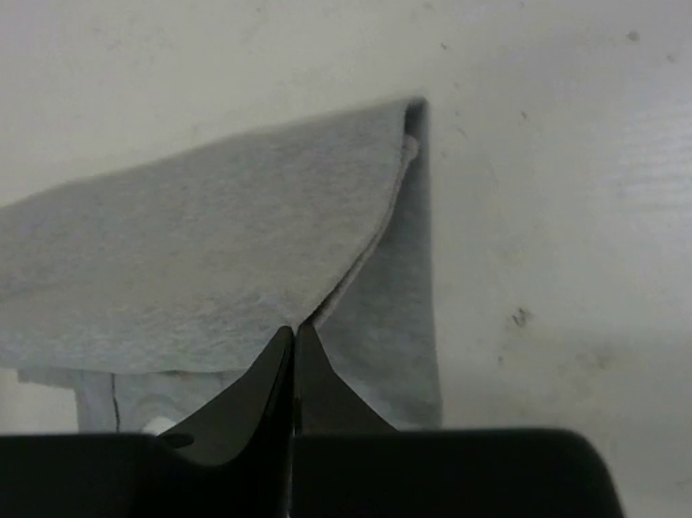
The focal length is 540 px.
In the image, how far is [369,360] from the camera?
25.0cm

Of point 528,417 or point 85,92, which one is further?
point 85,92

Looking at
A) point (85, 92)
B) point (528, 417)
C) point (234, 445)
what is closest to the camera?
point (234, 445)

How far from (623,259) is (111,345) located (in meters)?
0.232

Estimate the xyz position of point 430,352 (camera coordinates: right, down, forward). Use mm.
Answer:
(36, 41, 235)

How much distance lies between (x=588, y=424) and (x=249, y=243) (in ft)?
0.547

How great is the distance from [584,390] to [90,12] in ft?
1.363

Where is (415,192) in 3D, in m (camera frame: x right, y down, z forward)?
(0.030, -0.029, 0.241)

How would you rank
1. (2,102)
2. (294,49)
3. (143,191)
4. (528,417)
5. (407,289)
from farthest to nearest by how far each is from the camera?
(2,102) → (143,191) → (294,49) → (407,289) → (528,417)

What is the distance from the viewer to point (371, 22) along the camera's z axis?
0.839 feet

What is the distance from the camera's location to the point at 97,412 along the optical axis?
0.375 metres

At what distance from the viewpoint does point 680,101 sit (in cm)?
18.7

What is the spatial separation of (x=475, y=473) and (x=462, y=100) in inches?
8.53

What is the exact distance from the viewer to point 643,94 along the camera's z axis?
0.632 feet

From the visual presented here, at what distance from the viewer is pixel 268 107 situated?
29.1 cm

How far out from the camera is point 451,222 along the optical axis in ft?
0.759

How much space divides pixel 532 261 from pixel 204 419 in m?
0.161

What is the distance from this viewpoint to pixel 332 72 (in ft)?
0.878

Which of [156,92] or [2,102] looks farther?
[2,102]

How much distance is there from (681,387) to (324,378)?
0.469ft

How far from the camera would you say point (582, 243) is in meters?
0.202

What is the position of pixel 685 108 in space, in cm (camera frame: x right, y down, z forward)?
(11.4, -5.1, 18.6)

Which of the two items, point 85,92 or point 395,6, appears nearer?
point 395,6
